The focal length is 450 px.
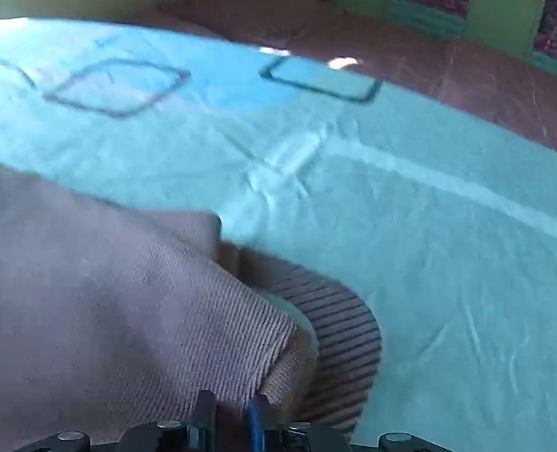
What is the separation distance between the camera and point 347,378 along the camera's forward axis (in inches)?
6.29

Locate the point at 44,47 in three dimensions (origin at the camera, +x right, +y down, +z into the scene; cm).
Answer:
(-24.8, -20.9, 41.9)

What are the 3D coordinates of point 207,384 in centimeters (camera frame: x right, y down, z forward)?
(-2.0, 4.4, 11.8)

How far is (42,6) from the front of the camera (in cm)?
91.7

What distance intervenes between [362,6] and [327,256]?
7.765 ft

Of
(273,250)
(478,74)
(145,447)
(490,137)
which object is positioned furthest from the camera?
(478,74)

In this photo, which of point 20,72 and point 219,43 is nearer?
point 20,72

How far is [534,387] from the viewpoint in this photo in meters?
0.161

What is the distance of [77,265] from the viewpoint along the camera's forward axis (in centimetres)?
13.9

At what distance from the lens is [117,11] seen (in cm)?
119.2

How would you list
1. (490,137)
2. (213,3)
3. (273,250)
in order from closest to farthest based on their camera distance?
(273,250) → (490,137) → (213,3)

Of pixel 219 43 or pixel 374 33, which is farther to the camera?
pixel 374 33

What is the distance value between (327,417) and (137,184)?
0.162 metres

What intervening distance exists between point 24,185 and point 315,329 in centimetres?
14.0

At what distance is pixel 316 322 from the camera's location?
7.01 inches

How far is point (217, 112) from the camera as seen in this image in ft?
1.028

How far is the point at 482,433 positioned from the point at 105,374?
13.7cm

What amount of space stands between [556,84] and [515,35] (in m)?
0.710

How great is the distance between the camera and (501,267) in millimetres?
221

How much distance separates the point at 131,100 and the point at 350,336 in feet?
0.815

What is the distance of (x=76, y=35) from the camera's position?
452mm

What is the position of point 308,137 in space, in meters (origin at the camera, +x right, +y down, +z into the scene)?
(0.021, -0.060, 0.297)

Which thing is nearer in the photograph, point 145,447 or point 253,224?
point 145,447
